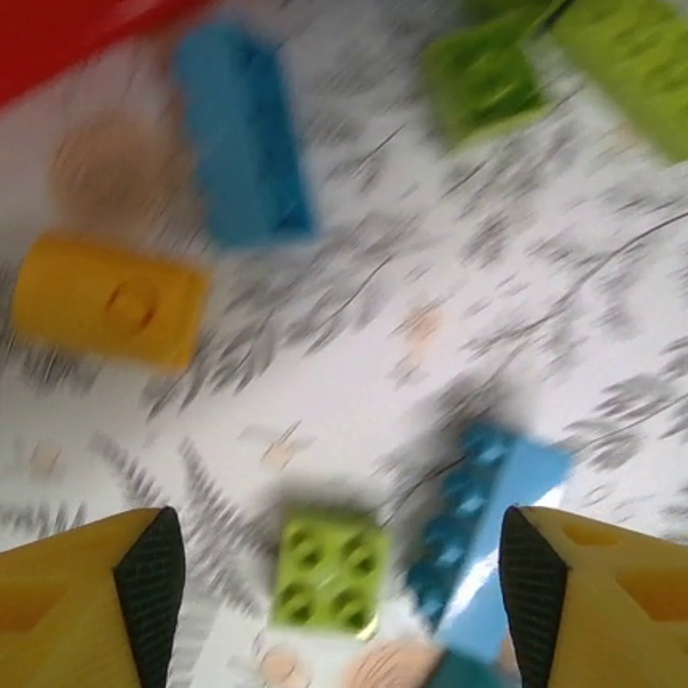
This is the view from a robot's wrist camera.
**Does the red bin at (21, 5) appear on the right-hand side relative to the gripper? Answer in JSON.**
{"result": false}

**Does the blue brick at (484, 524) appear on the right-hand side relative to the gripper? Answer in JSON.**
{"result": true}

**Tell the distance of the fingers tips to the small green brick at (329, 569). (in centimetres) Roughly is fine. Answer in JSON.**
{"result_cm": 10}

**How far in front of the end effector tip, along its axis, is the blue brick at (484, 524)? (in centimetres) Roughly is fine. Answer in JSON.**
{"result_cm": 6}

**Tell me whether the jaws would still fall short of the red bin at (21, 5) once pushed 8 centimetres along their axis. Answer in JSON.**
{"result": true}

